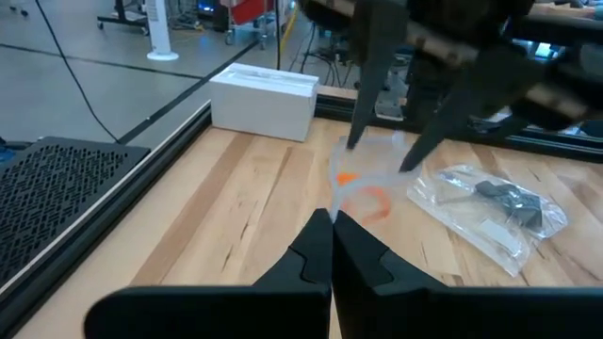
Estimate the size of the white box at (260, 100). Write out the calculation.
Actual span ≈ 16.1 cm
Opposite edges: (211, 92), (313, 109)
Apparent span = √((313 − 211)² + (109 − 92)²) = 103 px
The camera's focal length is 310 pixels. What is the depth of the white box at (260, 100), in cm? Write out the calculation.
Depth = focal length × actual span ÷ apparent span = 310 × 16.1 ÷ 103 = 48.5 cm
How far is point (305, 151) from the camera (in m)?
0.48
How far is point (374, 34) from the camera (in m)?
0.16
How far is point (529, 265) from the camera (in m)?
0.33
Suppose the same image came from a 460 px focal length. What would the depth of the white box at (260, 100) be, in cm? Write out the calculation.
Depth = focal length × actual span ÷ apparent span = 460 × 16.1 ÷ 103 = 71.9 cm
